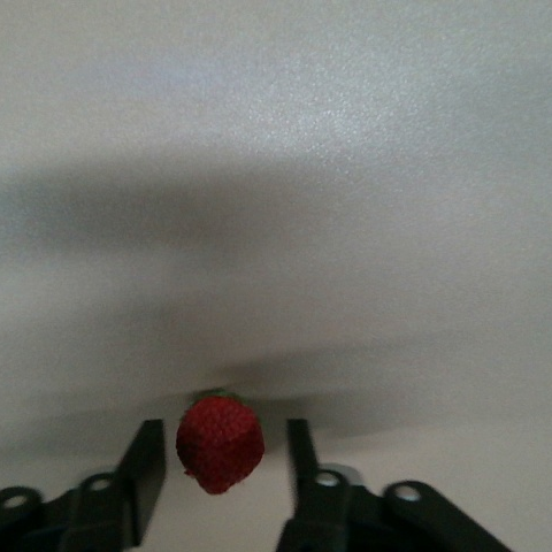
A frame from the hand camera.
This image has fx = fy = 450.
width of the red strawberry? Answer: 29 mm.
